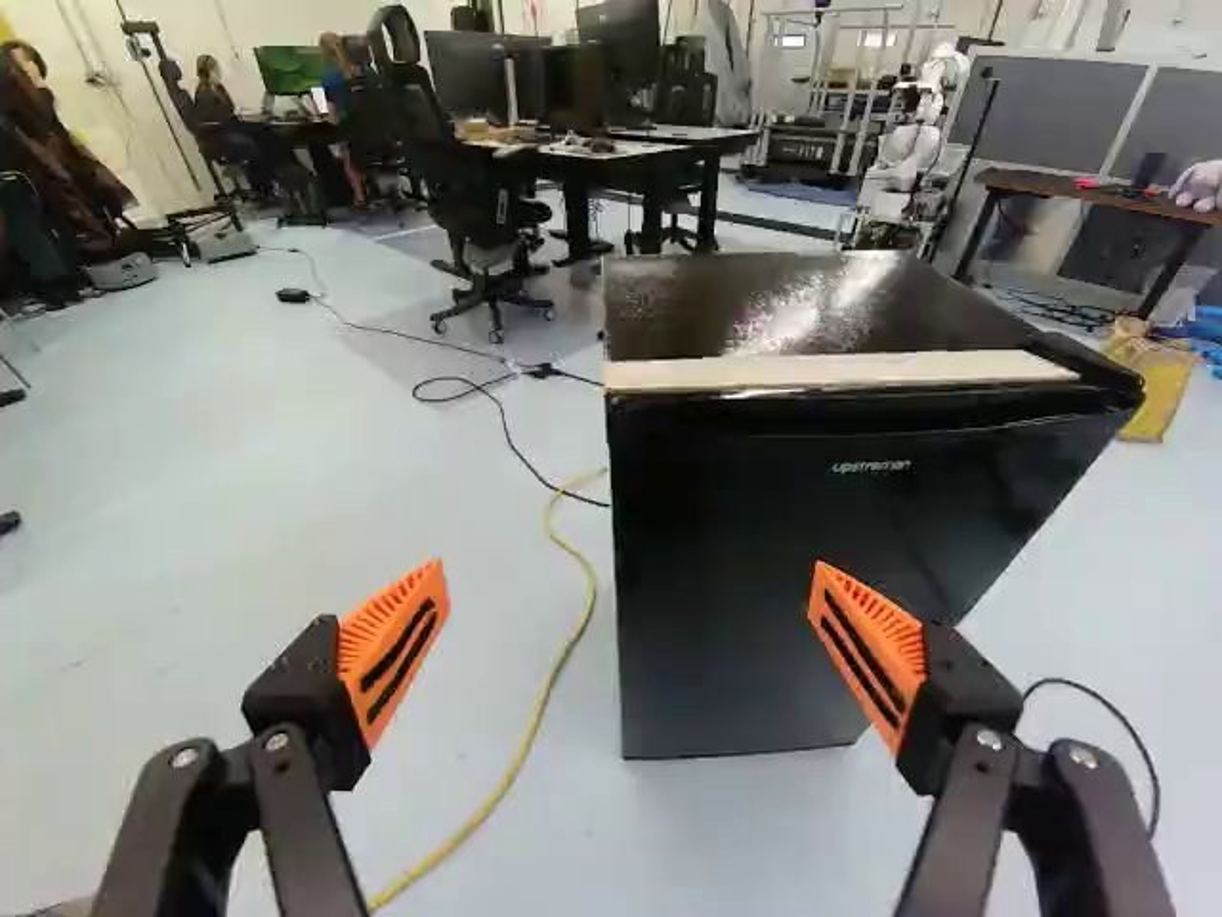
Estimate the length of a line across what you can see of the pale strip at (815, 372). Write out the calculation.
Actual size ~ 41.5 cm
Endpoints: (604, 377), (1062, 367)
Apparent size = sqrt((1062 - 604)**2 + (377 - 367)**2) = 458 px
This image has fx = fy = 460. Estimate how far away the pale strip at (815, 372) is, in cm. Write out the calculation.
Depth = focal length * actual size / apparent size = 460 * 41.5 / 458 = 41.7 cm
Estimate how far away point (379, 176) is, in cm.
430.0
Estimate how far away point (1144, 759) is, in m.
0.859
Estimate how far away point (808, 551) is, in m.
0.477
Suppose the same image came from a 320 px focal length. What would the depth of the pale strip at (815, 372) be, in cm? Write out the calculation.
Depth = focal length * actual size / apparent size = 320 * 41.5 / 458 = 29.0 cm
